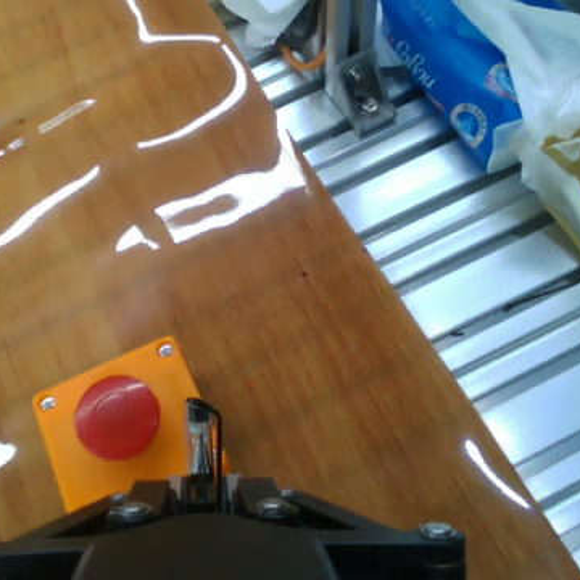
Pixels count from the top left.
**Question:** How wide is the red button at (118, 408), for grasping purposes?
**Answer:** 3.7 centimeters

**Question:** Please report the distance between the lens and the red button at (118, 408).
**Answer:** 33.0 centimeters

